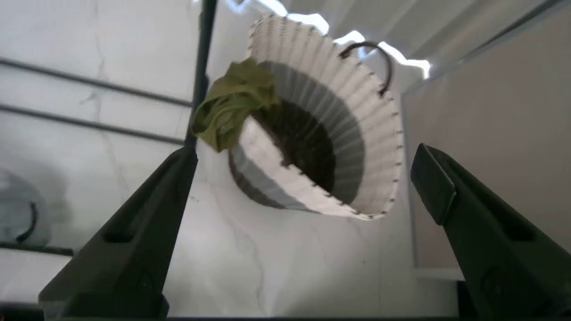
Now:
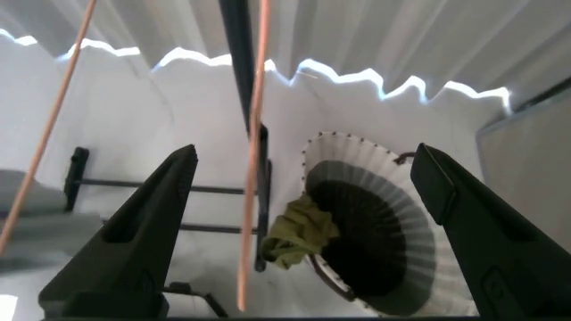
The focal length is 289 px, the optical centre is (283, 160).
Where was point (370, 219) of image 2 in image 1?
[304, 142]
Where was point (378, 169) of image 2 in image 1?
[322, 72]
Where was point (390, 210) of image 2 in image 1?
[324, 132]
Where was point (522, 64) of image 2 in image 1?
[443, 32]
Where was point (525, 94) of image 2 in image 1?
[444, 63]
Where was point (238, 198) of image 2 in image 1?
[168, 108]
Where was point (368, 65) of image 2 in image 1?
[316, 9]
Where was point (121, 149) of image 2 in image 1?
[21, 29]
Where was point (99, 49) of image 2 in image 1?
out of view
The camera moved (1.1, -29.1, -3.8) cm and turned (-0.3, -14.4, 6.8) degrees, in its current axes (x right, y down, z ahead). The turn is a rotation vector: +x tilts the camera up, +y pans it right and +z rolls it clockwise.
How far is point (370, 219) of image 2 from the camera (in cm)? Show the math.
Same point in image 1: (304, 142)
Lens distortion: small
With the camera's turn undone = (304, 142) rotated by (0.3, 14.4, -6.8) degrees = (377, 133)
Parallax in y = 133 - 219 = -86 px
Pixels from centre = 133 - 160 = -27 px
Depth = (focal length * move down - pixels from centre * move ahead) / parallax = (289 * (-29.1) - (-27) * (-3.8)) / (-86) = (-8409.9 - 102.6) / (-86) = -8512.5 / (-86) = 99.0 cm
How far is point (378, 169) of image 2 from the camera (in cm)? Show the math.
Same point in image 1: (322, 72)
Lens distortion: small
With the camera's turn undone = (322, 72) rotated by (0.3, 14.4, -6.8) degrees = (388, 56)
Parallax in y = 56 - 169 = -113 px
Pixels from centre = 56 - 160 = -104 px
Depth = (focal length * move down - pixels from centre * move ahead) / parallax = (289 * (-29.1) - (-104) * (-3.8)) / (-113) = (-8409.9 - 395.2) / (-113) = -8805.1 / (-113) = 77.9 cm
